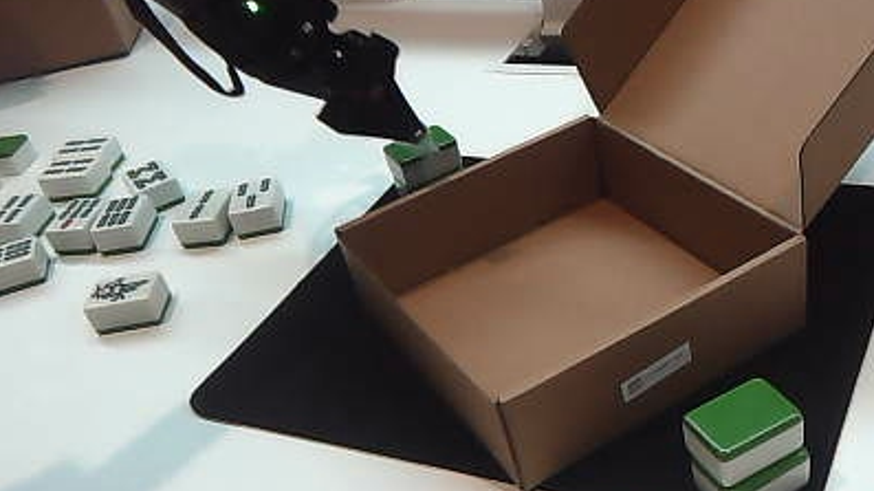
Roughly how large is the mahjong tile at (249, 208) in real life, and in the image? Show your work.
Physical span ~ 3.9 cm
Endpoints: (230, 208), (285, 208)
Span in the image = 285 - 230 = 55 px
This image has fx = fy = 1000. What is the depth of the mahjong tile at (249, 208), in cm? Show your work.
Depth = focal length * physical span / span in the image = 1000 * 3.9 / 55 = 70.9 cm
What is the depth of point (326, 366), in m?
0.593
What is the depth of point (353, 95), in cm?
57.5
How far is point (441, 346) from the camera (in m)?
0.493
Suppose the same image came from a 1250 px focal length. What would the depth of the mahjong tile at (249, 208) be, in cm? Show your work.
Depth = focal length * physical span / span in the image = 1250 * 3.9 / 55 = 88.6 cm
